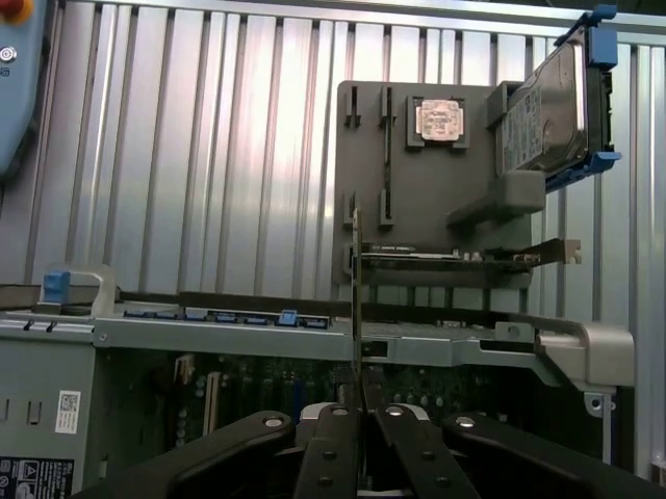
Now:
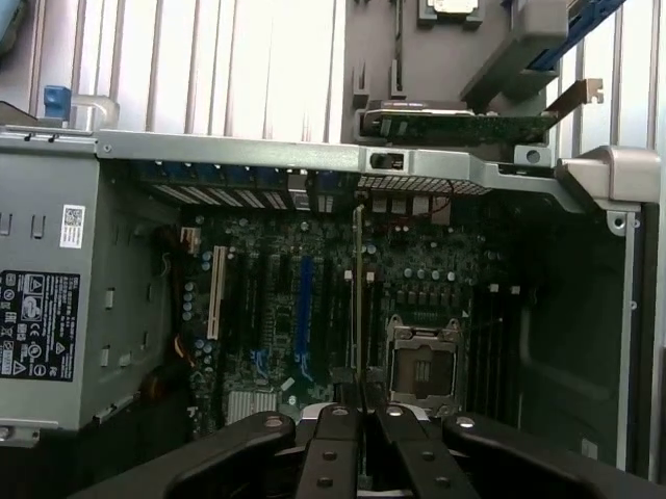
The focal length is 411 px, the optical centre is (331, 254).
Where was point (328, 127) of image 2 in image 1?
[320, 244]
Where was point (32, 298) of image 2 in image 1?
[26, 485]
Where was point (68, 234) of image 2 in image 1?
[63, 420]
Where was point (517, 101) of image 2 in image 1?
[503, 221]
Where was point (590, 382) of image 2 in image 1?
out of view
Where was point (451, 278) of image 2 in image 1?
[439, 403]
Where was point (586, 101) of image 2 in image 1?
[565, 261]
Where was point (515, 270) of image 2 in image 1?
[502, 395]
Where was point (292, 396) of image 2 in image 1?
out of view
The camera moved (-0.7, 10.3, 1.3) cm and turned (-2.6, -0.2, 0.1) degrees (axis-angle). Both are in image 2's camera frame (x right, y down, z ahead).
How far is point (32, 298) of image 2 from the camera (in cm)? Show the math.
Same point in image 1: (26, 485)
Lens distortion: small
Without the rotation = (26, 485) rotated by (2.6, 0.2, -0.1) degrees = (36, 461)
Disparity in y = 461 - 298 = 163 px
Pixels from centre = 461 - 254 = 207 px
Depth = (focal length * move down - pixels from centre * move ahead) / disparity = (411 * 10.3 - 207 * 1.3) / 163 = (4233.3 - 269.1) / 163 = 3964.2 / 163 = 24.3 cm
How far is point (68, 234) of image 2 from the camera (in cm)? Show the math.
Same point in image 1: (63, 420)
Lens distortion: small
Without the rotation = (63, 420) rotated by (2.6, 0.2, -0.1) degrees = (70, 399)
Disparity in y = 399 - 234 = 165 px
Pixels from centre = 399 - 254 = 145 px
Depth = (focal length * move down - pixels from centre * move ahead) / disparity = (411 * 10.3 - 145 * 1.3) / 165 = (4233.3 - 188.5) / 165 = 4044.8 / 165 = 24.5 cm
